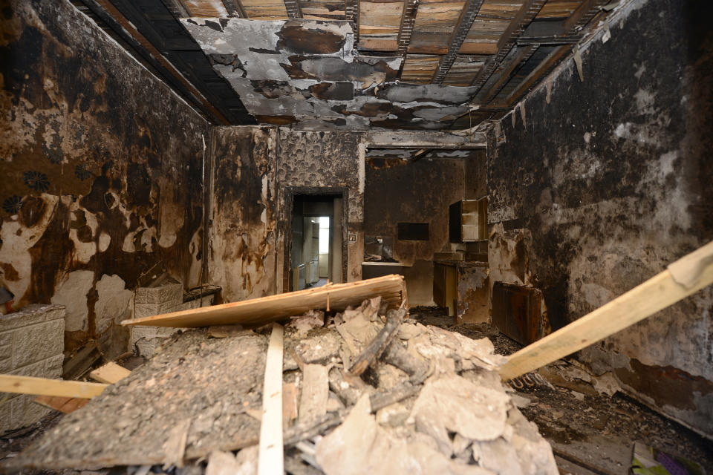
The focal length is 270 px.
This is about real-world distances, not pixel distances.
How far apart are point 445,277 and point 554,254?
2.52 meters

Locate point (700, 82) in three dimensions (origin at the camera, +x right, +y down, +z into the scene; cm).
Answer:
(228, -103, 182)

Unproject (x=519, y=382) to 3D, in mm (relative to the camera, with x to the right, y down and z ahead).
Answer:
(1558, 1387, 2627)

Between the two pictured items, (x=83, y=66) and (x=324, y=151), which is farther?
(x=324, y=151)

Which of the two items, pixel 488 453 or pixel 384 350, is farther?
pixel 384 350

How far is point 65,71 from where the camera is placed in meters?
2.33

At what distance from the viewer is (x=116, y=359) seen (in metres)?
2.92

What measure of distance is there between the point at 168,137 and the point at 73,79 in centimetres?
128

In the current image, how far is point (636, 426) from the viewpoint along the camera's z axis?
2027mm

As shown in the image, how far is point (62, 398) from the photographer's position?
144 centimetres

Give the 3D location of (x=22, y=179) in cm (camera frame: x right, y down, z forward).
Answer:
(-250, -44, 205)

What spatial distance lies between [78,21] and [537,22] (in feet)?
13.5

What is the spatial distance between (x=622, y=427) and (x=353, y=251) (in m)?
3.64

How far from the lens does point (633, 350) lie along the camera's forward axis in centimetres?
227

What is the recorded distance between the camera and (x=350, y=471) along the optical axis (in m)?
0.94

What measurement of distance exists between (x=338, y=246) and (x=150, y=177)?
4.55 m

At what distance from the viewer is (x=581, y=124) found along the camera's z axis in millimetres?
2760

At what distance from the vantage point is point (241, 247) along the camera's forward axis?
476 centimetres

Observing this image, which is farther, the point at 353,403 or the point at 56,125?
the point at 56,125

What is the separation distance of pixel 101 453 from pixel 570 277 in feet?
12.3

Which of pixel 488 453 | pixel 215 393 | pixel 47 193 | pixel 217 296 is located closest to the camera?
pixel 488 453

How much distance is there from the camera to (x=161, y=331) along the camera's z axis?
10.5ft

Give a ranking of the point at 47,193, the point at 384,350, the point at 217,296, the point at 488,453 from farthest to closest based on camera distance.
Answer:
the point at 217,296 > the point at 47,193 > the point at 384,350 > the point at 488,453
